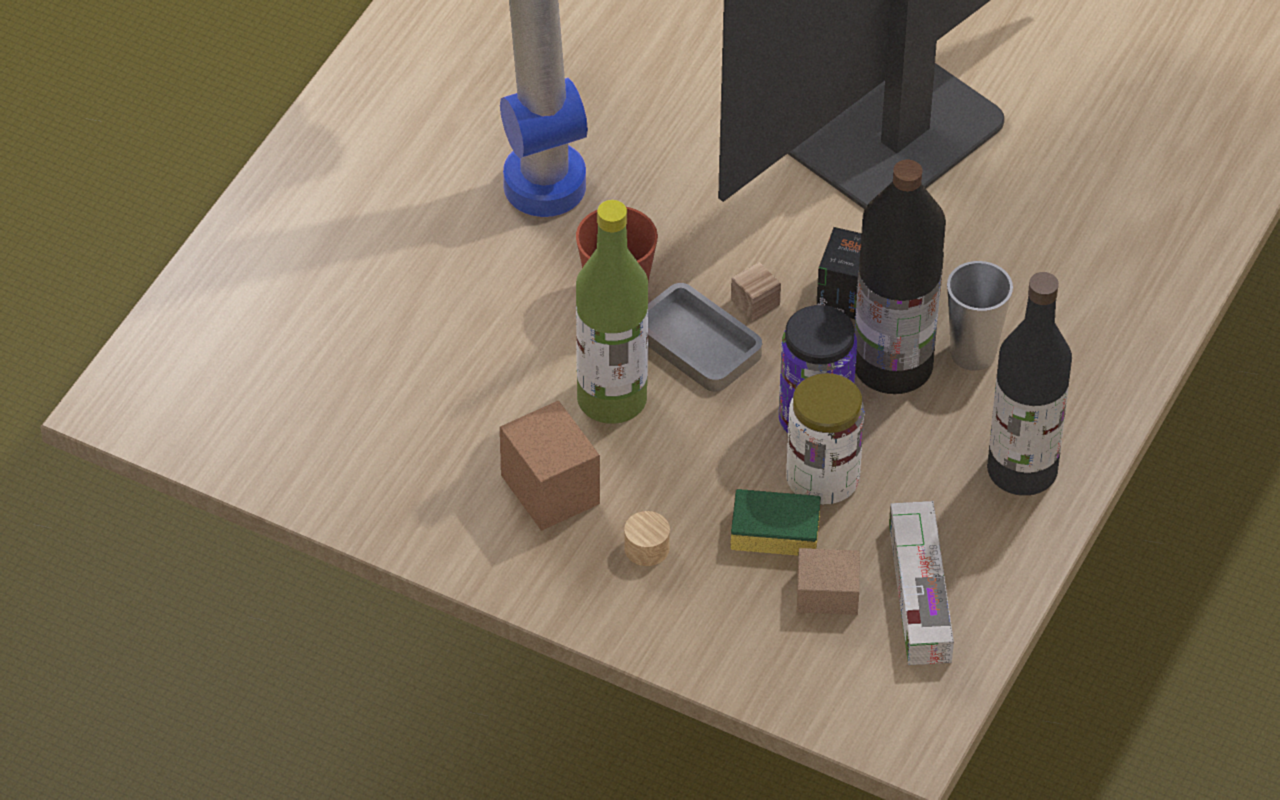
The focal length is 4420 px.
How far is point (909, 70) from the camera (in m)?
4.909
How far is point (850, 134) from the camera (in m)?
5.021
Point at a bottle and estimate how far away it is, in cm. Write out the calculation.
Location: (899, 284)
Edge pixels: (858, 274), (940, 279)
Size in the image = sqrt((940 - 858)^2 + (279 - 274)^2) = 82 px
Actual size ≈ 8.6 cm
Distance from the camera = focal length * actual size / size in the image = 4420 * 8.6 / 82 = 463.6 cm
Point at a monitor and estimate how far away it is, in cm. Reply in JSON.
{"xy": [845, 92], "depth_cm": 488.6}
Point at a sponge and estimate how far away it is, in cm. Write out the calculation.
Location: (774, 522)
Edge pixels: (732, 519), (818, 526)
Size in the image = sqrt((818 - 732)^2 + (526 - 519)^2) = 86 px
Actual size ≈ 9.1 cm
Distance from the camera = focal length * actual size / size in the image = 4420 * 9.1 / 86 = 467.7 cm
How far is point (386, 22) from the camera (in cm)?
514.4
